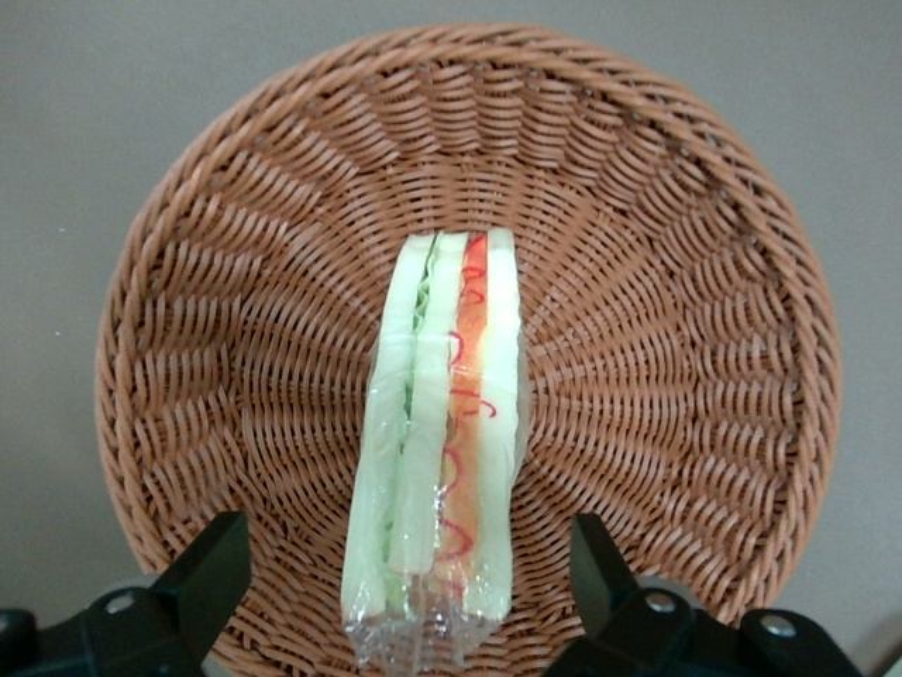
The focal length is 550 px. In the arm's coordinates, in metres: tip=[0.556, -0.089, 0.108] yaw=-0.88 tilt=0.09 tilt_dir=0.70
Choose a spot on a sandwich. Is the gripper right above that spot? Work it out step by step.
Sandwich: at (441, 439)
Going straight down, the gripper lands at: (414, 520)
Offset right in the picture ≈ 0.008 m
Offset up in the picture ≈ 0.024 m
Picture right, in the arm's axes = (cos(yaw), sin(yaw)) = (cos(-0.88), sin(-0.88)) = (0.637, -0.771)
Picture up, in the arm's axes = (-sin(yaw), cos(yaw)) = (0.771, 0.637)
Move = offset right · picture right + offset up · picture up = 0.008 · (0.637, -0.771) + 0.024 · (0.771, 0.637) = (0.024, 0.009) m
Target = tip + move = (0.556, -0.089) + (0.024, 0.009) = (0.580, -0.080) m
Length of the move = √(0.024² + 0.009²) = 0.026 m
Lined up (within 0.02 m)? 0.026 ≥ 0.02, so no
